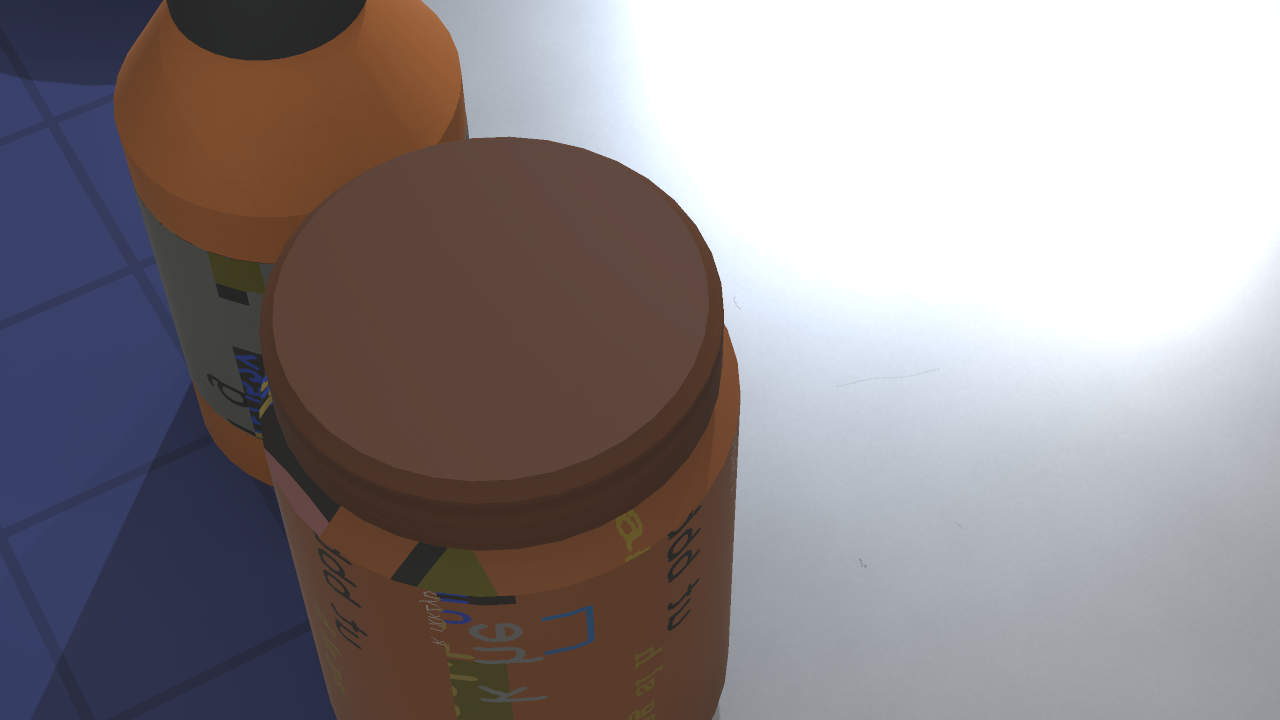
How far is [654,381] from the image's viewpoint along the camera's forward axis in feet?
0.907

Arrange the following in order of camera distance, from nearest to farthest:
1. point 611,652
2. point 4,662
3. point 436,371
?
point 436,371 → point 611,652 → point 4,662

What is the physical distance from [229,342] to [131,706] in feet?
0.207

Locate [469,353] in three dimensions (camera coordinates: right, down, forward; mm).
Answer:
(-22, -1, 279)

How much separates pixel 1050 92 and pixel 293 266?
0.205 metres

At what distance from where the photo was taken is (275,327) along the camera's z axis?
0.282 meters

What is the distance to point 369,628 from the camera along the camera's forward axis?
298 mm

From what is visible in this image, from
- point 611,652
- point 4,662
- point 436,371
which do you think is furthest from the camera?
point 4,662

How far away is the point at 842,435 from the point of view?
39.1cm

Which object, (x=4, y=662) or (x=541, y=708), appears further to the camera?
(x=4, y=662)

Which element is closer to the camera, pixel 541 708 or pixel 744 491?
pixel 541 708

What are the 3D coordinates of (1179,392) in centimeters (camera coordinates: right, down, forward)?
(9.8, 0.6, 39.6)

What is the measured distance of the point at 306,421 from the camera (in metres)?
0.274

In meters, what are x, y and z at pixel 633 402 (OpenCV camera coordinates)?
(-0.001, 0.005, 0.275)

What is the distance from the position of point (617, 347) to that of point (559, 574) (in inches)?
1.20

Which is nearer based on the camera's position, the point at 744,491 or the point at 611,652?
the point at 611,652

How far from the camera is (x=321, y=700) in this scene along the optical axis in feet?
1.180

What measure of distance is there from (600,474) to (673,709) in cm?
7.0

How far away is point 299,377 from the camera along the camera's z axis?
27.7 centimetres

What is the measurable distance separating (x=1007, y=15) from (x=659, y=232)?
0.616ft

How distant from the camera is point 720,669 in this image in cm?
34.4

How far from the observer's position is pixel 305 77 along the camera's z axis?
0.316 m
